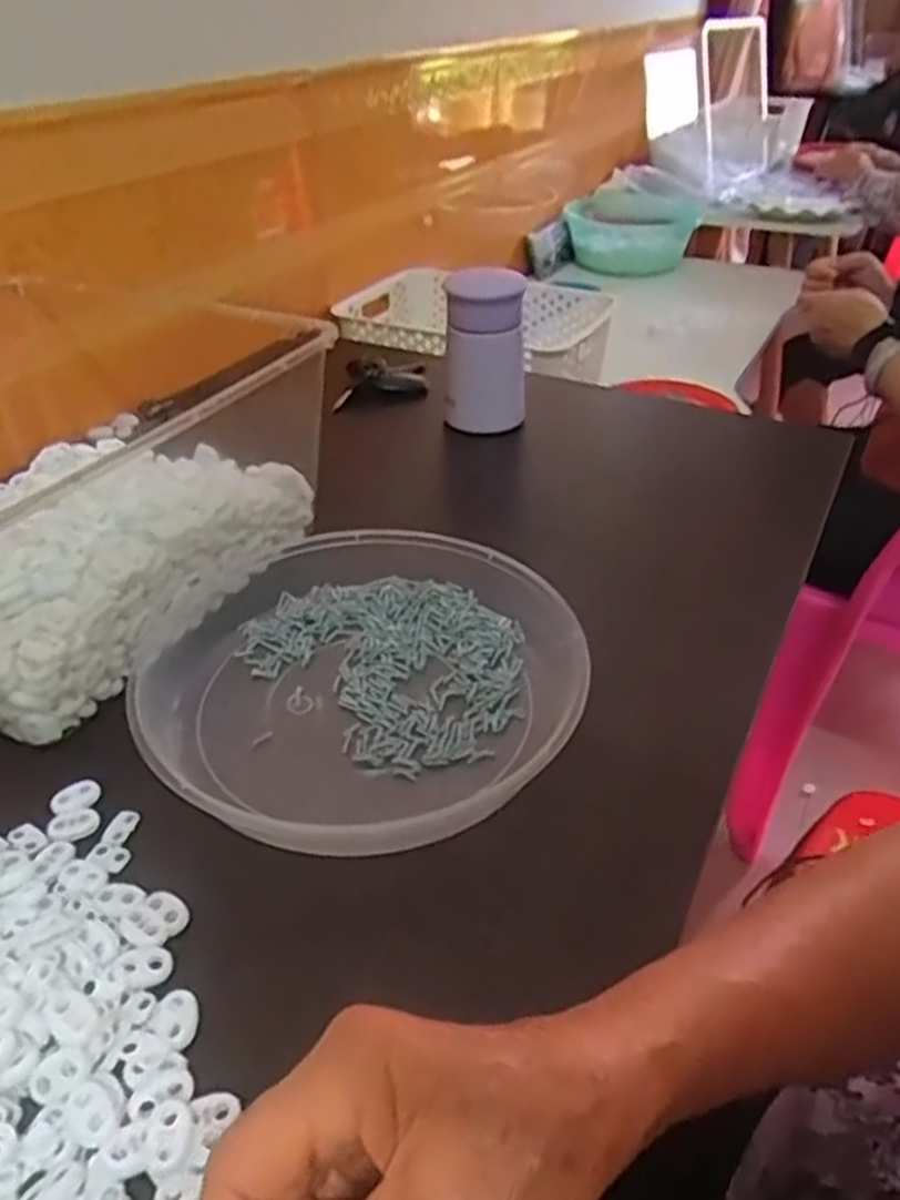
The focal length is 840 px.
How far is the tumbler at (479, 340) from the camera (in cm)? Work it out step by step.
Opposite edges: (484, 266), (484, 435)
Physical size ≈ 14.8 cm
Apparent size = 435 - 266 = 169 px
Distance = focal length * physical size / apparent size = 840 * 14.8 / 169 = 73.6 cm
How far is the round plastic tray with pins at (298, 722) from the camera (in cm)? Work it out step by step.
Opposite edges: (125, 693), (587, 693)
Physical size ≈ 25.9 cm
Apparent size = 587 - 125 = 462 px
Distance = focal length * physical size / apparent size = 840 * 25.9 / 462 = 47.1 cm
